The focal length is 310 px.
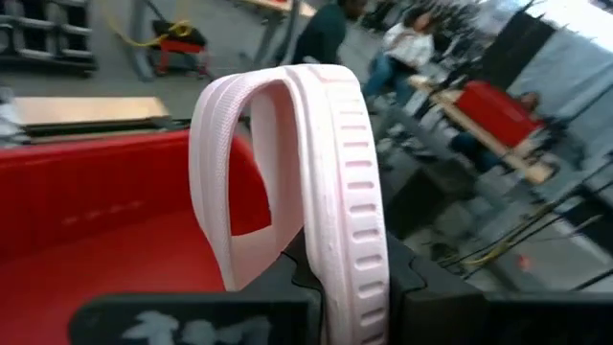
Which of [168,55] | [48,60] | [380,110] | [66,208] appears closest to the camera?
[66,208]

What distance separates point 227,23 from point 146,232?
12.008 feet

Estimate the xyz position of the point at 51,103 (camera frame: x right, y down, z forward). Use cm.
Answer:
(-56.7, -15.8, 67.4)

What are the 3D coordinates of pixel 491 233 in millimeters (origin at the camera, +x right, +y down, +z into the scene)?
(1479, 473, 2462)

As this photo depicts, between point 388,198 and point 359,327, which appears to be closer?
point 359,327

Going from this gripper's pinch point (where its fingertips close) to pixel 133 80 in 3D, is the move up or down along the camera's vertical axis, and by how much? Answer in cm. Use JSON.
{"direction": "up", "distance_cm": 69.2}

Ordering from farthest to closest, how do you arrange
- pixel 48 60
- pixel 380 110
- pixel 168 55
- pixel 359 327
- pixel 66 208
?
pixel 380 110 → pixel 168 55 → pixel 48 60 → pixel 66 208 → pixel 359 327

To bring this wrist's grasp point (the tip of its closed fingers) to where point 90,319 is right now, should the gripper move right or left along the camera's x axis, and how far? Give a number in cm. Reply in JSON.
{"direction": "left", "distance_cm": 3.6}

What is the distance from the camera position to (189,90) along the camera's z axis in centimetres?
239.3

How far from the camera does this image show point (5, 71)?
174.3 centimetres

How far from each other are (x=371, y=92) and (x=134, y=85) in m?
2.314

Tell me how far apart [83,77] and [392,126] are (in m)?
2.314

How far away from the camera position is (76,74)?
1.958 m

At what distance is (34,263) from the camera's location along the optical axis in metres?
0.460

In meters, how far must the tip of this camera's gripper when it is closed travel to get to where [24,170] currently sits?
0.452

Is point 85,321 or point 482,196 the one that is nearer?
point 85,321

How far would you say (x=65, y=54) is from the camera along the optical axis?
1872 mm

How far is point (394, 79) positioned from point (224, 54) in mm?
1771

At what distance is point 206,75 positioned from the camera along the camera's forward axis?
258.4 centimetres

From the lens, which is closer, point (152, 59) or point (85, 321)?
point (85, 321)

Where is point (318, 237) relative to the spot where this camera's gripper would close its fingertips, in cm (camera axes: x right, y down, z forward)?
(-0.8, -0.5, -4.2)

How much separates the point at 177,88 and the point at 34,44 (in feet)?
2.713

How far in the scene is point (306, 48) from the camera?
218.0 cm

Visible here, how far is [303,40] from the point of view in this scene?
217.2 centimetres

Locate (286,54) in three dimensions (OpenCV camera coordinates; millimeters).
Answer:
(-157, -900, 2306)

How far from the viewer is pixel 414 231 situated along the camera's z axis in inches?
81.69

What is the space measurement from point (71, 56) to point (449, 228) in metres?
2.964
